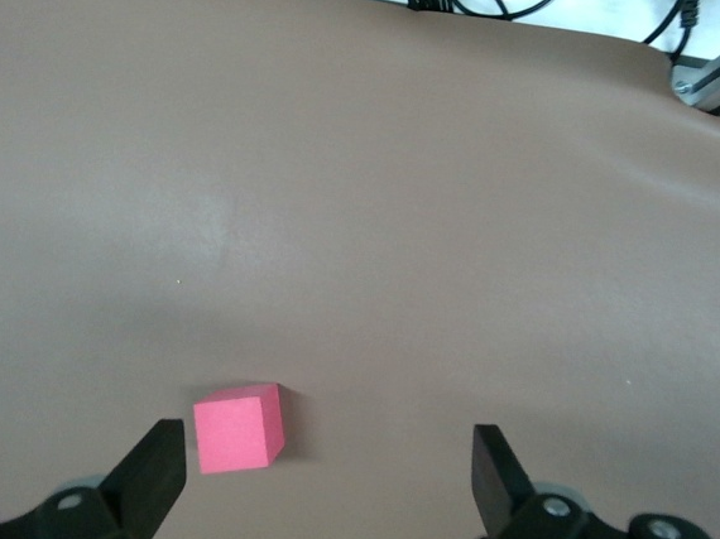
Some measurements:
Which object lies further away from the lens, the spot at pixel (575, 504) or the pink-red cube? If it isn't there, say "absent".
the pink-red cube

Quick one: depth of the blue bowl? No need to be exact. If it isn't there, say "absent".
absent

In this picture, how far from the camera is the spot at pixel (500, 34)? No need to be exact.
18 inches

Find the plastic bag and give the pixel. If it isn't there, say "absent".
absent

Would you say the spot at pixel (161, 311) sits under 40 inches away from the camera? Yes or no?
yes

